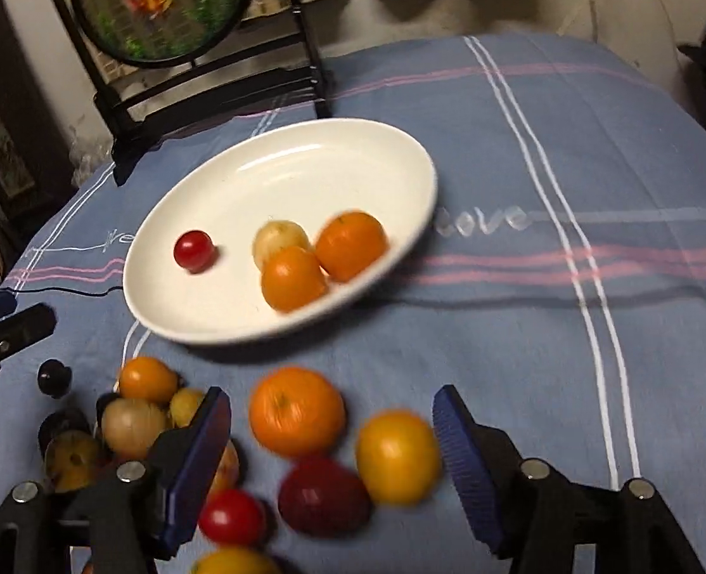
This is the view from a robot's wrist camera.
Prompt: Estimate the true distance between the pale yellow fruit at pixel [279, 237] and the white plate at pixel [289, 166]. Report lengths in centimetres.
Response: 14.3

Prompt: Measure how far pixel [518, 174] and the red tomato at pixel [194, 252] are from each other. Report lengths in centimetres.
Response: 25.4

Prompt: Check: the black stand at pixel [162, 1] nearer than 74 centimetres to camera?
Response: Yes.

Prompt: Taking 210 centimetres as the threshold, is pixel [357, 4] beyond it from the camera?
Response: No.

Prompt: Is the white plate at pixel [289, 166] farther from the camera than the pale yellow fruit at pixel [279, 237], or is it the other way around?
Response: white plate

